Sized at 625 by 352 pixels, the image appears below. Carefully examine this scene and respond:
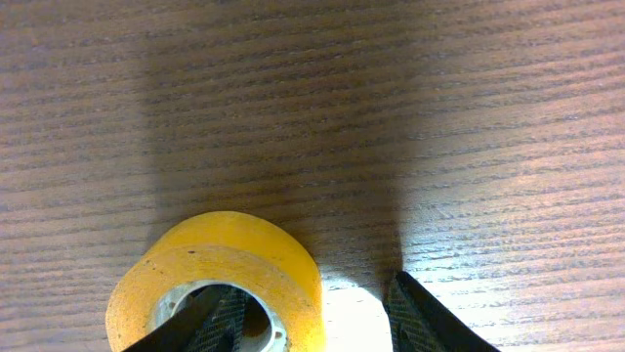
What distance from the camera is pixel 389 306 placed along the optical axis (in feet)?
0.30

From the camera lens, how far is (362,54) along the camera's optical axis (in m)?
0.08

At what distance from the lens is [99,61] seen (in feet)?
0.26

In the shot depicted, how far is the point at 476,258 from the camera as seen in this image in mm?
94

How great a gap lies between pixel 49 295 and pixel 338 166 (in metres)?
0.10

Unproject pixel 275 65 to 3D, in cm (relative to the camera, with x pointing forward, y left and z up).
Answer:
(7.9, 1.0, 2.8)

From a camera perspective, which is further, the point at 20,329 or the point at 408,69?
the point at 20,329

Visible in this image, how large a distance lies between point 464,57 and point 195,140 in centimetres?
7.2

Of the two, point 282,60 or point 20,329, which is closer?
point 282,60

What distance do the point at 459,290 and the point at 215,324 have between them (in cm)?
7.2

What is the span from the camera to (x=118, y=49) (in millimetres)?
78

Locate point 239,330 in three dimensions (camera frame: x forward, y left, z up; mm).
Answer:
(90, 21, -44)

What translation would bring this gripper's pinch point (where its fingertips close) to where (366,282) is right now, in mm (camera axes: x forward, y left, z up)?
(1, -17, 2)

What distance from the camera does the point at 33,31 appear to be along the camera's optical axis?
7.7 cm

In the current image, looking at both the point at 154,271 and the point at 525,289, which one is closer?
the point at 154,271

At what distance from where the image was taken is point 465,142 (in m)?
0.08

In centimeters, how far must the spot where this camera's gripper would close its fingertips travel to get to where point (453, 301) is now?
4.5

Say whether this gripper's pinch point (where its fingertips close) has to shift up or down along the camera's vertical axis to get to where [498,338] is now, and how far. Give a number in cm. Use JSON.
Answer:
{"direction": "down", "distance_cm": 1.9}

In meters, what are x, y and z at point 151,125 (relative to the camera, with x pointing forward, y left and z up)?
(0.083, 0.043, 0.013)

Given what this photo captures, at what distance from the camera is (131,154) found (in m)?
0.09

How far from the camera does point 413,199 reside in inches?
3.50

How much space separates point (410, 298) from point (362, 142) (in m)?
0.04

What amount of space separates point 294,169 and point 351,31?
37 millimetres

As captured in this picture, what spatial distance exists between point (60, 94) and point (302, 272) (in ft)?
0.25

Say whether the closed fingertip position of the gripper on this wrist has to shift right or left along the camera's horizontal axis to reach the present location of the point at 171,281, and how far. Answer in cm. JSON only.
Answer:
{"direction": "left", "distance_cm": 3.2}
